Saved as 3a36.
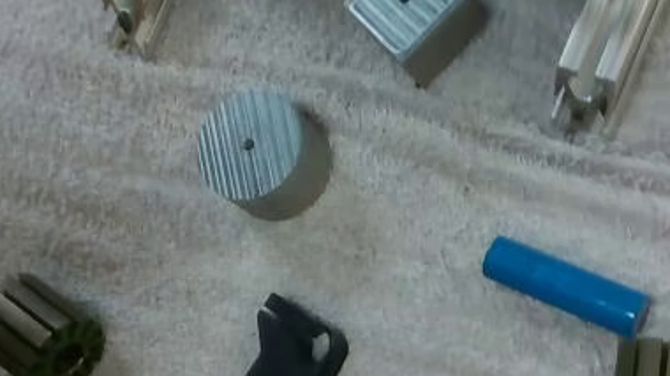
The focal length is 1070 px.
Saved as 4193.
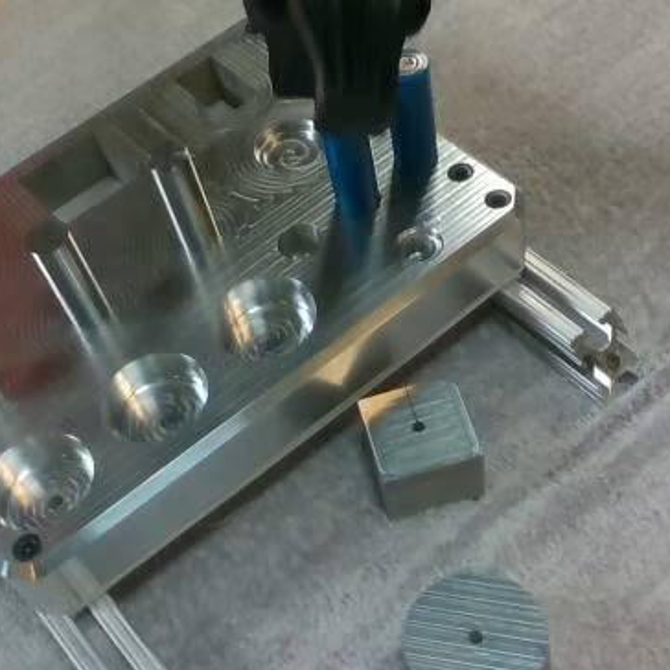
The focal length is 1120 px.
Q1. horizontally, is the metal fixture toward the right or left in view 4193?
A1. left

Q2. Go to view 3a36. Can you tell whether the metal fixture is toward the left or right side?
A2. left

